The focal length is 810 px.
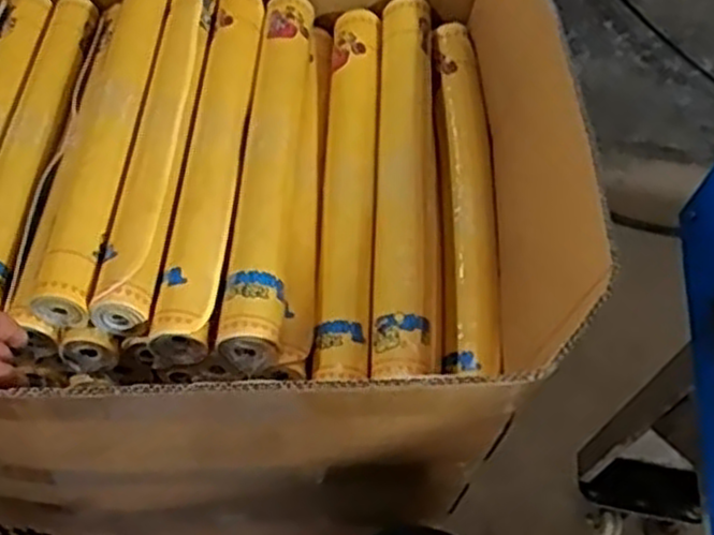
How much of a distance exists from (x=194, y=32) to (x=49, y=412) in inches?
22.32

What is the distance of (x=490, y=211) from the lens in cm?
95.9

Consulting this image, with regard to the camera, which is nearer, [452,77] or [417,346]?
[417,346]

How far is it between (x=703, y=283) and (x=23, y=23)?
33.02 inches

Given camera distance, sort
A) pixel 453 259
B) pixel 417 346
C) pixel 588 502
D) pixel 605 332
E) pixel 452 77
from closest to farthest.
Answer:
pixel 417 346 → pixel 453 259 → pixel 452 77 → pixel 588 502 → pixel 605 332

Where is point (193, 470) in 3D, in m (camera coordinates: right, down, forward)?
(-0.139, 0.173, 0.672)

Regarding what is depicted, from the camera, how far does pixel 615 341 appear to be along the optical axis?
1.596m

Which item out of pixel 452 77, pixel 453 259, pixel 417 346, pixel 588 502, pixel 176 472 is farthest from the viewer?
pixel 588 502

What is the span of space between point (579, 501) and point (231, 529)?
2.094 ft

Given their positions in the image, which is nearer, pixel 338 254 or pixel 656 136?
pixel 338 254

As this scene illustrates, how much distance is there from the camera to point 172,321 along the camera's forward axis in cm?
74.4

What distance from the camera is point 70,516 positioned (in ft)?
2.656

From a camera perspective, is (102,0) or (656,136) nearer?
(102,0)

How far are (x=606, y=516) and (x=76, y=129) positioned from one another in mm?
940

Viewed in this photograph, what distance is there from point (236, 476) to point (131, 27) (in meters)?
0.577

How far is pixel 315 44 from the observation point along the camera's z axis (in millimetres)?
1006

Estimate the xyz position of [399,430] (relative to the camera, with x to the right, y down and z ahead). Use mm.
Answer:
(33, 129, 641)

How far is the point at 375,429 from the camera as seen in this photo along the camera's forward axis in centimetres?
63.2

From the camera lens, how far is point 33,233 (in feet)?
2.755

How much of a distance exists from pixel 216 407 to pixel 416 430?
0.167 m

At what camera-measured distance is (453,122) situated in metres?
0.981

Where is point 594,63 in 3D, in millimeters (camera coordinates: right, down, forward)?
(431, -375, 1603)

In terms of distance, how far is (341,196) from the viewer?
900mm
